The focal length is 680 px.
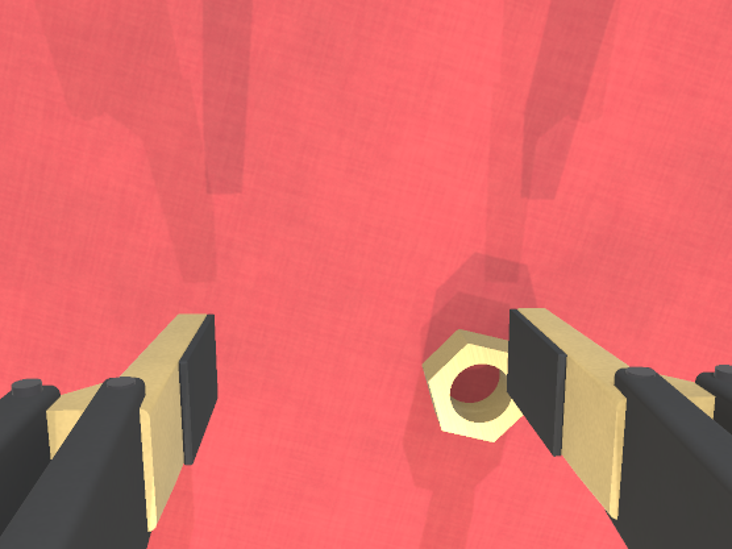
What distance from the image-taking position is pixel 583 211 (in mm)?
190

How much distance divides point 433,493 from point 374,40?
132mm

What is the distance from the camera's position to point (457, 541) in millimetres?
210

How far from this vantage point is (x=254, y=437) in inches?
7.86

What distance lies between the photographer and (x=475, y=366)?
0.651ft

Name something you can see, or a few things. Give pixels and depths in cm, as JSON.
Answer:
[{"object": "nut", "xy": [481, 412], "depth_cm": 19.3}]

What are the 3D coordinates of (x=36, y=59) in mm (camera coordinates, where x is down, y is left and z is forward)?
(-56, 86, 174)

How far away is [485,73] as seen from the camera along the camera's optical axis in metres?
0.181

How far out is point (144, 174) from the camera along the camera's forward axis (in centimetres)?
18.2

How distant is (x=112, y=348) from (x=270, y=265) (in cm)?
5.1

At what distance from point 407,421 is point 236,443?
0.166 ft

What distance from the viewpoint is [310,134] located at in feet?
0.597

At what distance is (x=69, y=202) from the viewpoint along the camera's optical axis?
182 mm

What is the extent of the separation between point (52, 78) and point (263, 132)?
0.187ft

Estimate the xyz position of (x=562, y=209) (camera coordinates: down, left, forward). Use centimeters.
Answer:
(-1.8, -5.4, 19.0)
